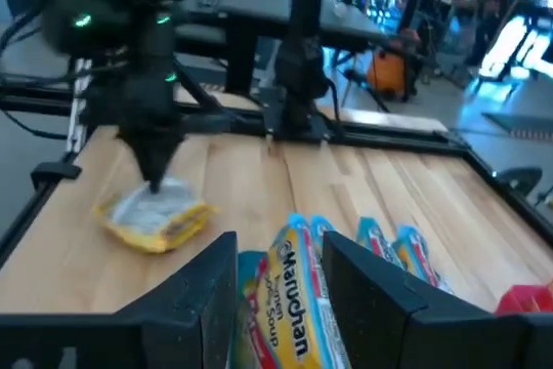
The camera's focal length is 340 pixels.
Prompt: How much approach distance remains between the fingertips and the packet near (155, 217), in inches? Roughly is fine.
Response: Looking down the gripper's axis, the fingertips are behind the packet near (155, 217) by 10 inches.

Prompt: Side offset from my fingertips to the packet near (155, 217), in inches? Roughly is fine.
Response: The horizontal offset in the image from the tool tip to the packet near (155, 217) is 5 inches left.

